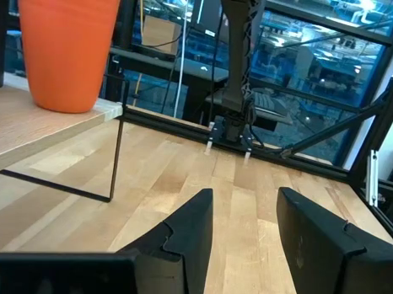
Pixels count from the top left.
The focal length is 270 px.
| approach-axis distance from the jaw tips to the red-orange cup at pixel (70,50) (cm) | 16 |
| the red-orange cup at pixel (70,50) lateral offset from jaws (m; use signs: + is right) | -0.14 |
